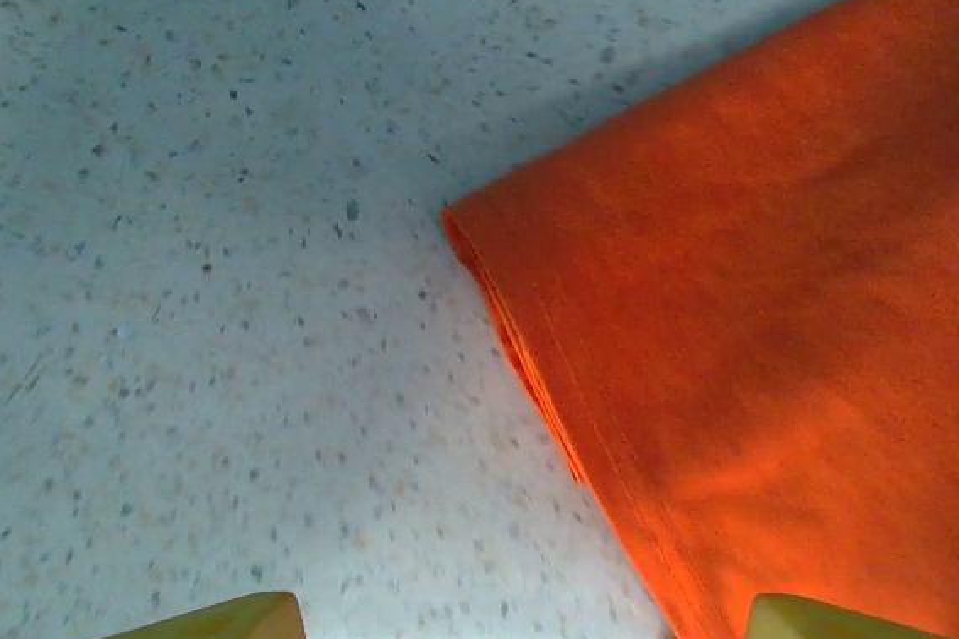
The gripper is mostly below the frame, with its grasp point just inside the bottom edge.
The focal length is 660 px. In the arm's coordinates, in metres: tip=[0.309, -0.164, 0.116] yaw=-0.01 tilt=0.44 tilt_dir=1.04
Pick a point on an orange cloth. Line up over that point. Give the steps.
Orange cloth: at (770, 294)
Spot straight below the gripper: (444, 472)
Error right in the image ≈ 0.089 m
Error up in the image ≈ 0.052 m
Image right, in the arm's axes = (cos(yaw), sin(yaw)) = (cos(-0.01), sin(-0.01)) = (1.000, -0.010)
Image up, in the arm's axes = (-sin(yaw), cos(yaw)) = (0.010, 1.000)
Move = error right × image right + error up × image up = 0.089 × (1.000, -0.010) + 0.052 × (0.010, 1.000) = (0.090, 0.051) m
Goal = tip + move = (0.309, -0.164) + (0.090, 0.051) = (0.399, -0.113) m
Length of the move = √(0.090² + 0.051²) = 0.103 m
Lined up to begin with (within 0.02 m)? 0.103 ≥ 0.02, so no
